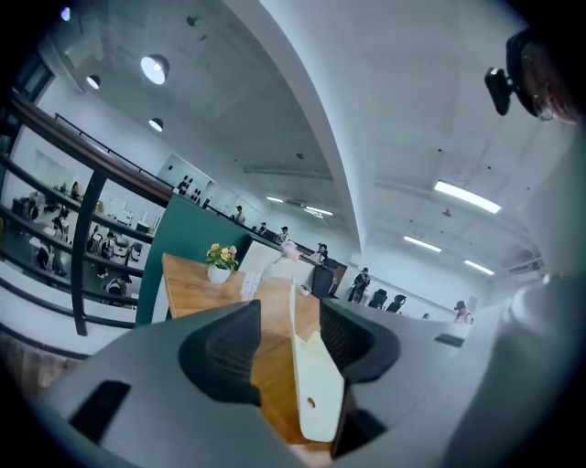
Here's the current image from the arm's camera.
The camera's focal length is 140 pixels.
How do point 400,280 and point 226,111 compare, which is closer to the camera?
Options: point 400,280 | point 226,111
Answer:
point 226,111
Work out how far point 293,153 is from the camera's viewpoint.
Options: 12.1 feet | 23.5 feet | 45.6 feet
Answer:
12.1 feet
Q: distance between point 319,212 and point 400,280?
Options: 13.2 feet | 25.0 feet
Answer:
13.2 feet
